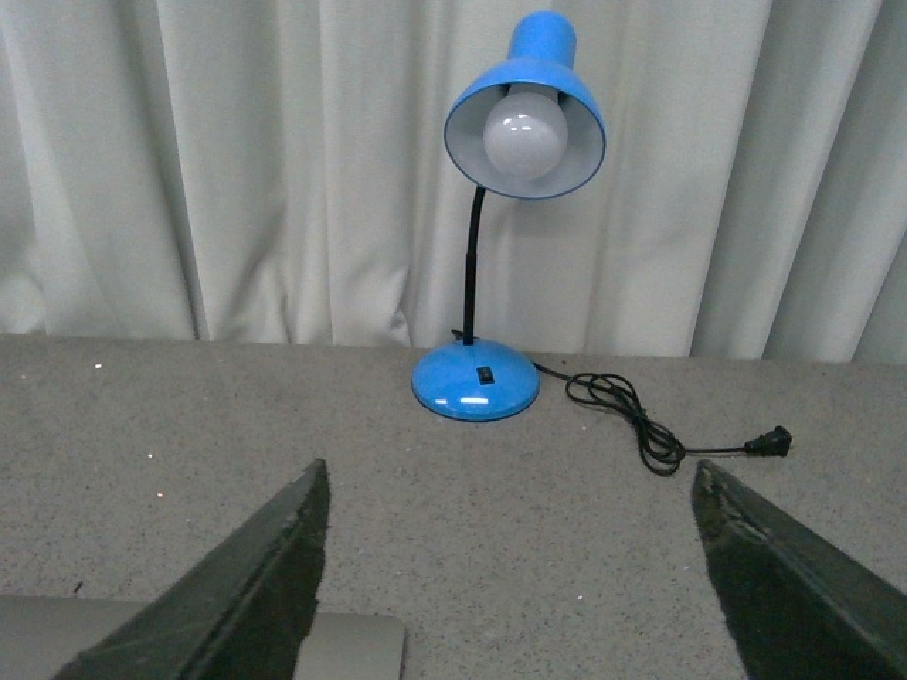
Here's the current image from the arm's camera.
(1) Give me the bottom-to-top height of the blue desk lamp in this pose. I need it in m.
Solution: I'd say 0.345 meters.
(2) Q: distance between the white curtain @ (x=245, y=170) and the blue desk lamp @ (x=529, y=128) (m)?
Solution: That's roughly 0.356 meters.
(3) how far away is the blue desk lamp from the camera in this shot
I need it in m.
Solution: It's 0.384 meters away.
